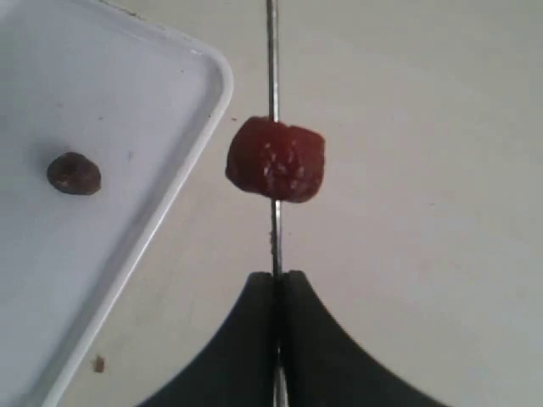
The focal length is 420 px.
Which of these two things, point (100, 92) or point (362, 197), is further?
point (100, 92)

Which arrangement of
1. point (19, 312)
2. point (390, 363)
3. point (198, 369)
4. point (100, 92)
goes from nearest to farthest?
point (198, 369), point (390, 363), point (19, 312), point (100, 92)

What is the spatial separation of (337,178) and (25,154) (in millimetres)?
197

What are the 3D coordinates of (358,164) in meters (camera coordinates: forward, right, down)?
(0.253, 0.054, -0.014)

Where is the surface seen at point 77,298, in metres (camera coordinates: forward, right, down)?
(0.246, -0.112, 0.065)

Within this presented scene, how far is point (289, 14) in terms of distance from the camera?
0.281 m

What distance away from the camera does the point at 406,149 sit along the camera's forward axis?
0.831 feet

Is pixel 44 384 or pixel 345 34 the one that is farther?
pixel 345 34

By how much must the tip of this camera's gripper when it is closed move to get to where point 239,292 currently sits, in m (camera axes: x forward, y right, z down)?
(0.122, -0.019, 0.027)

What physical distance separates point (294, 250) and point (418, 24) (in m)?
0.166

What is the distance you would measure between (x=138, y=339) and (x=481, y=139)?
23.2cm

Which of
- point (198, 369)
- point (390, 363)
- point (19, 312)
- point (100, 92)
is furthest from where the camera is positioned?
point (100, 92)

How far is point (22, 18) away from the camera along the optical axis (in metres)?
0.293

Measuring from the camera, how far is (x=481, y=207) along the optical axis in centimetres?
24.2

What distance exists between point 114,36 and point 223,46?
0.245 feet

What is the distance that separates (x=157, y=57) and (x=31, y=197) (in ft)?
0.392

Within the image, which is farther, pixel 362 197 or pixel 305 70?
pixel 305 70

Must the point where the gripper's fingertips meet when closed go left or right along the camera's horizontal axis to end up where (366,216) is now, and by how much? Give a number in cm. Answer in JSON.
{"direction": "right", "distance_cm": 5.6}

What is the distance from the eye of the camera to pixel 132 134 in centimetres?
26.7

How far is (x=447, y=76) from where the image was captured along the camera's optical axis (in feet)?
0.860

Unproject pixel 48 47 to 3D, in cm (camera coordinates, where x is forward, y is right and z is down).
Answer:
(28.6, -15.0, -9.5)

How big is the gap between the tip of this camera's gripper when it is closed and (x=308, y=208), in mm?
133

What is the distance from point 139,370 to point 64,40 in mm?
219

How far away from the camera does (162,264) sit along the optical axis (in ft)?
0.816

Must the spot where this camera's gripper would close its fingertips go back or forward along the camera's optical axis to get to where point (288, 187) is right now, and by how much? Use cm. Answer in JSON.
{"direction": "back", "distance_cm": 2.2}

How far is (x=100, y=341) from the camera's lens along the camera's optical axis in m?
0.242

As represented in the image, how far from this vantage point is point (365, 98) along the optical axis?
0.862 ft
